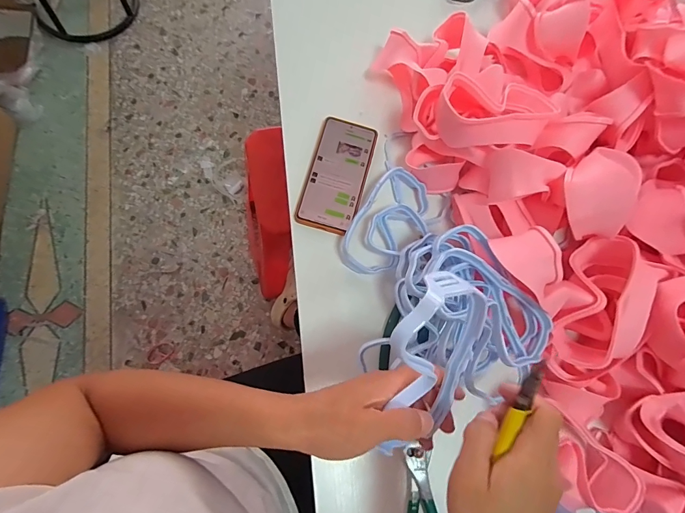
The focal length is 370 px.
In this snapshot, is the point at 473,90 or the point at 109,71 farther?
the point at 109,71

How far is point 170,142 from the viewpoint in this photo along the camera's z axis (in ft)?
4.478

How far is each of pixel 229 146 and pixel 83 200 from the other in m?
0.522

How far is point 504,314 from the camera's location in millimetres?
398

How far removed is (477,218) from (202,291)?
1000 mm

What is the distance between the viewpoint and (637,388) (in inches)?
16.82

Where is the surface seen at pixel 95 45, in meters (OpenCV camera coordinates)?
(-0.941, -0.802, 1.411)

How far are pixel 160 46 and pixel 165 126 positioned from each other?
37.7cm

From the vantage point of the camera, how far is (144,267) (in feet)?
4.031

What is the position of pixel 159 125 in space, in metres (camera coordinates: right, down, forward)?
(-0.675, -0.485, 1.370)

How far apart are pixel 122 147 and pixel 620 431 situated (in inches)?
61.61

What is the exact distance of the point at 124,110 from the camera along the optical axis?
53.67 inches

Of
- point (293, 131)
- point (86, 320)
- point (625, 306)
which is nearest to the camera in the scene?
point (625, 306)

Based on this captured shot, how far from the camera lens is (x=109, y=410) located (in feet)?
1.014

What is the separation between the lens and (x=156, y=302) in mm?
1191

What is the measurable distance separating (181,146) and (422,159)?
3.736 ft

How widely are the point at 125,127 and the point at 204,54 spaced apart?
0.422 metres

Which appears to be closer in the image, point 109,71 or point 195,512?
point 195,512

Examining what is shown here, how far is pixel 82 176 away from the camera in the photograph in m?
1.316

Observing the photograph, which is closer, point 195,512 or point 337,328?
point 195,512

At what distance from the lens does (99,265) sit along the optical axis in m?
1.211

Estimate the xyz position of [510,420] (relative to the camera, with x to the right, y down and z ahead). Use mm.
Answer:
(114, 111, 251)

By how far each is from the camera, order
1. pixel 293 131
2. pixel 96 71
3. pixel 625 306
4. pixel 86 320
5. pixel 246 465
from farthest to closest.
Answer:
pixel 96 71 → pixel 86 320 → pixel 293 131 → pixel 246 465 → pixel 625 306
